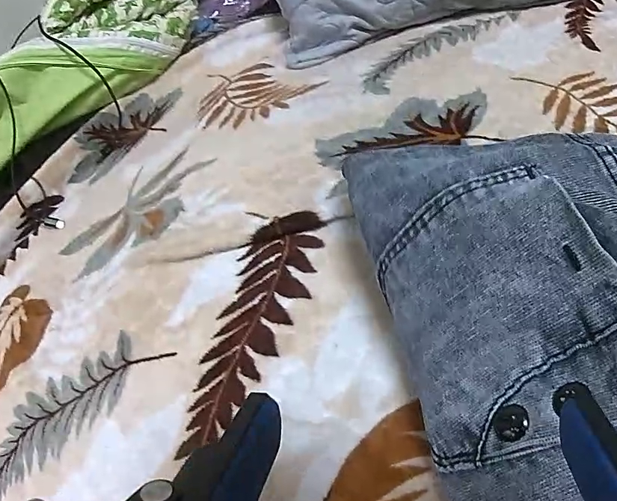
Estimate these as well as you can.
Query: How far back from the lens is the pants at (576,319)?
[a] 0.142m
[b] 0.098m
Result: [a]
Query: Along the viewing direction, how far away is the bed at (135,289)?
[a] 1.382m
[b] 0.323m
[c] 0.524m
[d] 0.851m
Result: [b]
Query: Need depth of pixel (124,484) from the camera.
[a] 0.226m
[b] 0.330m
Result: [a]
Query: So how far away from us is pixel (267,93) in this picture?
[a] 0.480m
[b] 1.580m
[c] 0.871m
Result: [a]
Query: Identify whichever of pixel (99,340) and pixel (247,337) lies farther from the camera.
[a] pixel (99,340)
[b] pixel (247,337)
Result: [a]
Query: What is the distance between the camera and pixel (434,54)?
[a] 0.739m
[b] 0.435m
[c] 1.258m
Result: [b]
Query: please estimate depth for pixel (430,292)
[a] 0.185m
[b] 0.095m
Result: [a]
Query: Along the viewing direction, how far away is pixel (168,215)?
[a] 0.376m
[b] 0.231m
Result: [a]
